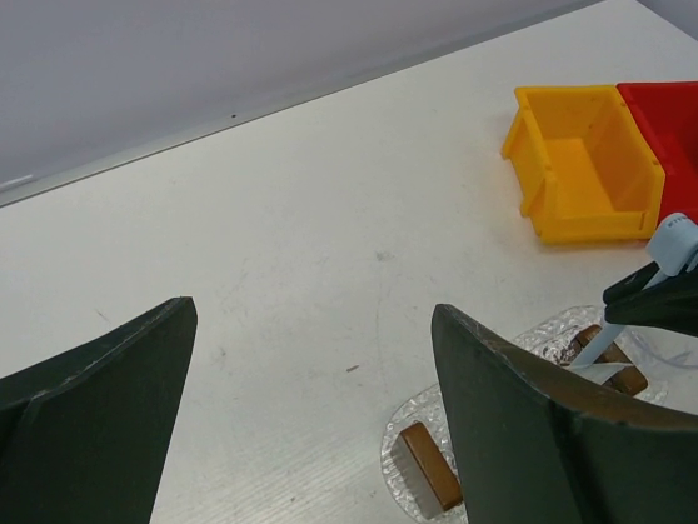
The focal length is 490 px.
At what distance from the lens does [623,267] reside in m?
0.536

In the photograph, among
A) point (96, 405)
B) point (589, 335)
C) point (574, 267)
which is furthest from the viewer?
point (574, 267)

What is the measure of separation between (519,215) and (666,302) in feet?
0.977

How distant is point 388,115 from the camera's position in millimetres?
644

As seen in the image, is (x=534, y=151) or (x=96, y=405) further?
(x=534, y=151)

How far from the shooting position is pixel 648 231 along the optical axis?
0.522 meters

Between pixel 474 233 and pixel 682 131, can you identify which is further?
pixel 682 131

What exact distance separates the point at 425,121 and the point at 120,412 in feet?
1.970

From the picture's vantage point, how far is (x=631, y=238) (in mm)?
530

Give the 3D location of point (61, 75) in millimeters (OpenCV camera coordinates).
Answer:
(-310, -201, 510)

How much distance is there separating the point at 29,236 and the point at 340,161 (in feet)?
1.196

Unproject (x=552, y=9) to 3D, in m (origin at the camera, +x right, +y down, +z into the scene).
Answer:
(0.334, -0.416, 0.811)

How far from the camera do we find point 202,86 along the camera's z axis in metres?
0.610

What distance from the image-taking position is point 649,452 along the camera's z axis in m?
0.049

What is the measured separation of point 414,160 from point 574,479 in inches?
22.25

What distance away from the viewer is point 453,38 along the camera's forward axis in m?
0.757

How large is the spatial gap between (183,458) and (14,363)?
194mm

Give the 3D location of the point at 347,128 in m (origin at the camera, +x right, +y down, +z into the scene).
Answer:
(-0.003, -0.172, 0.629)

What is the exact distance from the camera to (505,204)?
22.64 inches

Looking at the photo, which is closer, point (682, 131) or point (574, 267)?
point (574, 267)

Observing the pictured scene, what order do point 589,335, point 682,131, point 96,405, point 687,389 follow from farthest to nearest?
point 682,131 → point 687,389 → point 589,335 → point 96,405

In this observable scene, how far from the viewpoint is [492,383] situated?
9.4 centimetres

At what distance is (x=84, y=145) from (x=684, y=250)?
0.615 meters
